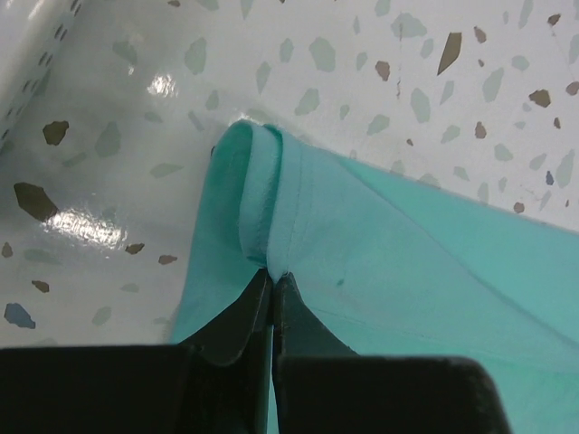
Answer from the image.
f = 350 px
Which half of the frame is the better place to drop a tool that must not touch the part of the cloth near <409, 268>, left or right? left
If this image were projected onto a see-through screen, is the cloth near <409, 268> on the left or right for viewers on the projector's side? right
